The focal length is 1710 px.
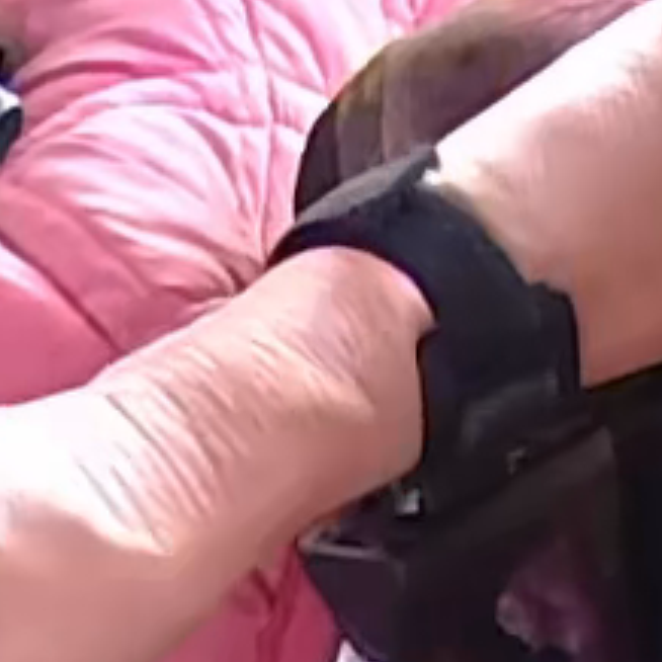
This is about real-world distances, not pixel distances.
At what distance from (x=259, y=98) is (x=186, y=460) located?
0.925ft

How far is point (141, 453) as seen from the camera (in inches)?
11.04

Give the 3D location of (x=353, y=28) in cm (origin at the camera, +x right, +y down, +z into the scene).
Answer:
(0.7, -10.5, 59.8)

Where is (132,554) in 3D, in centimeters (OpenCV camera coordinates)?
(-3.2, 3.5, 26.8)

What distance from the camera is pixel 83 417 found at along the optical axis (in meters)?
0.286

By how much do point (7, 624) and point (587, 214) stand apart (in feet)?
0.479

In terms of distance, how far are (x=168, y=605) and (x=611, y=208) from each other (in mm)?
125

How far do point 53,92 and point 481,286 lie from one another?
0.756 ft

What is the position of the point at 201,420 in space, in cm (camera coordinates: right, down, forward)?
(-2.2, 1.5, 28.7)

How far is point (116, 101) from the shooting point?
1.651 feet

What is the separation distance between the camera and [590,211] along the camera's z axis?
338 mm

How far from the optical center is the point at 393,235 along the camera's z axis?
0.317 metres

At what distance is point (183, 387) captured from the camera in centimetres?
29.2

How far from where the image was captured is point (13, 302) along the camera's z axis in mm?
442

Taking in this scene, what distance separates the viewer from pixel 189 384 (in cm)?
29.2

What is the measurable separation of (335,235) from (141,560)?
0.275ft

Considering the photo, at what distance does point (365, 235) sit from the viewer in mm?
318
